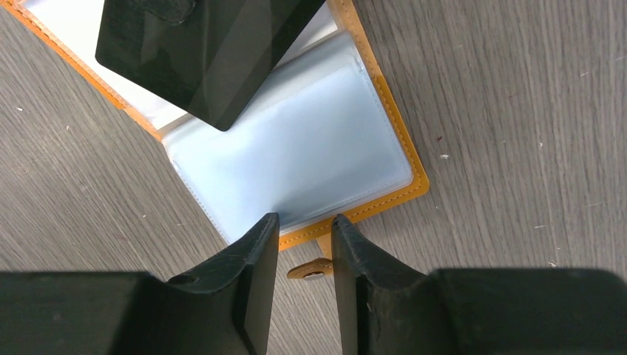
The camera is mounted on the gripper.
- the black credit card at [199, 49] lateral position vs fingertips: Left 36 millimeters.
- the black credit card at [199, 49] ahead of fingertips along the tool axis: 25 millimeters.
